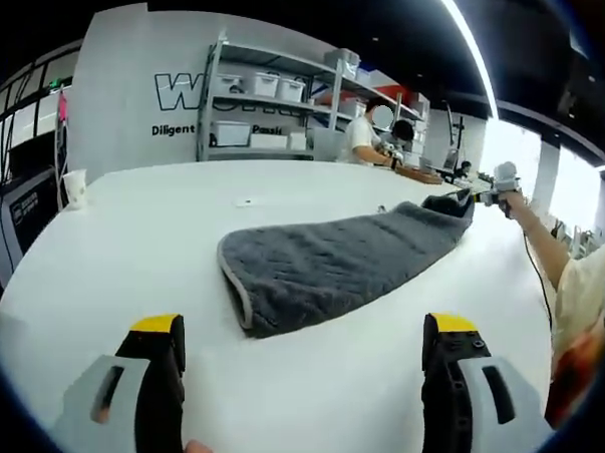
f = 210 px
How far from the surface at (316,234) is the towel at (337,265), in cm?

approximately 8 cm

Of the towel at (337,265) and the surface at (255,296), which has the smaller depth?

the surface at (255,296)

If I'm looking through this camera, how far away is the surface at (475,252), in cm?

approximately 34 cm

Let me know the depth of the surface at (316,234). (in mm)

approximately 311 mm

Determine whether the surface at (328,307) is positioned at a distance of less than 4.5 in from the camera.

no

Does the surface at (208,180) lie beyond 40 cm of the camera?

yes

